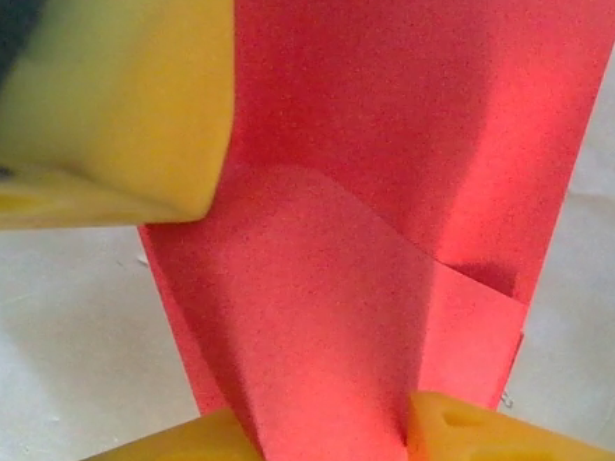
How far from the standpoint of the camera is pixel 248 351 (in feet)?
0.307

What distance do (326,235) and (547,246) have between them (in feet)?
0.166

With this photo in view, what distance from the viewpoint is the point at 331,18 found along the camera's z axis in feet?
0.385

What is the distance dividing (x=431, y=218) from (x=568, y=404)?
5.0 centimetres

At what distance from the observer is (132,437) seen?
0.106m

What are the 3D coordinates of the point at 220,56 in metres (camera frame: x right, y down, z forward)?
(-0.009, -0.018, 0.057)

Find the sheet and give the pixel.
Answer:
(352, 333)

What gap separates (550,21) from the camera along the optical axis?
0.121m

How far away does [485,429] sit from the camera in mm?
74

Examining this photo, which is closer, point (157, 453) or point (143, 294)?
point (157, 453)

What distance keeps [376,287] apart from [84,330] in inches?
2.19

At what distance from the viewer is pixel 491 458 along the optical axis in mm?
69

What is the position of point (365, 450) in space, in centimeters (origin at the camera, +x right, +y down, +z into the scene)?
(1.0, 3.7, 9.2)

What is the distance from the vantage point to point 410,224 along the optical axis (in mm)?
113

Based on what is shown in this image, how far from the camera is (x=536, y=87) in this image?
0.390 feet

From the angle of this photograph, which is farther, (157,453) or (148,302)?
(148,302)

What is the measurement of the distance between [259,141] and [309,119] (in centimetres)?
1.1
